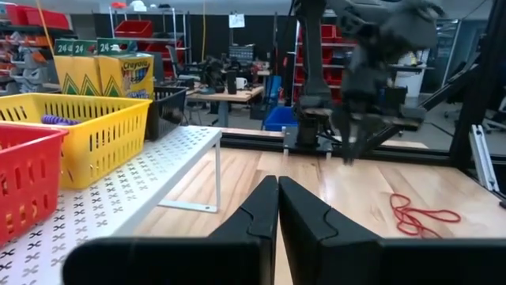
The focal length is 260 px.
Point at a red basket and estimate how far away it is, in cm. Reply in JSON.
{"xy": [30, 143], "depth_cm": 14.3}
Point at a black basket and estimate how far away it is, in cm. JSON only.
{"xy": [166, 111], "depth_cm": 32.3}
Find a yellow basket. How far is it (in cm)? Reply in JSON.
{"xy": [103, 142], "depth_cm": 21.4}
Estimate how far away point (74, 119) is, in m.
0.287
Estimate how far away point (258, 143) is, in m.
0.685
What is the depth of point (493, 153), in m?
0.624
